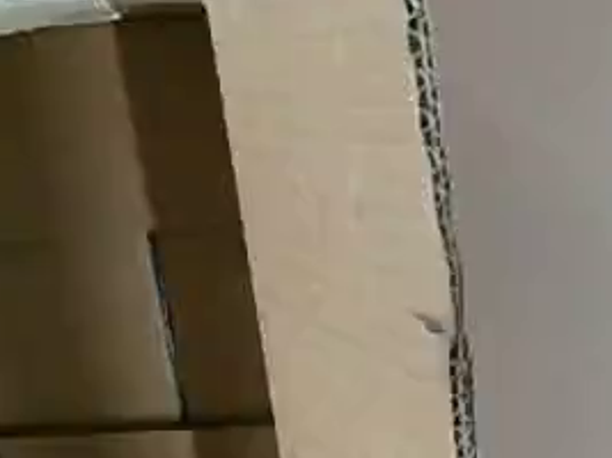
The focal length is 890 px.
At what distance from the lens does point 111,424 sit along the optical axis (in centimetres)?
53.5

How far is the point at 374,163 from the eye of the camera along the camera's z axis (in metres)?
0.190

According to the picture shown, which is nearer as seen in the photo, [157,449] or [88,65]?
[88,65]

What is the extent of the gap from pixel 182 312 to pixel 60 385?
0.290 ft

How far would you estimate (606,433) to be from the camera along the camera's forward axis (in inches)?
18.49

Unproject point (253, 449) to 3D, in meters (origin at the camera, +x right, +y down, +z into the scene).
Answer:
(-0.029, 0.127, 0.518)

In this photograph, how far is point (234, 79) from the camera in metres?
0.246

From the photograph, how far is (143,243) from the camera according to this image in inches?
19.86

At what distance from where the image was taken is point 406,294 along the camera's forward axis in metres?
0.191

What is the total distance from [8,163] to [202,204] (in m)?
0.108

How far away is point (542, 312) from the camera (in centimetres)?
46.3

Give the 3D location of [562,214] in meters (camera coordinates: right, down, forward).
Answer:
(0.134, -0.008, 0.449)

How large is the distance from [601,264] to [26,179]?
12.28 inches

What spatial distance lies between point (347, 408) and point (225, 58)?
100mm

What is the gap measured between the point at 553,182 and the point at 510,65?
64 mm

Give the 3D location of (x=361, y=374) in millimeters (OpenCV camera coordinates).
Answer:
(14, 35, 214)

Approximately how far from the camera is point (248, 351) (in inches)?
19.87

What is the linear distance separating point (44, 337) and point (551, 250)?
0.946 ft

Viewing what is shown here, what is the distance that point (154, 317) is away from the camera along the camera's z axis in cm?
51.3
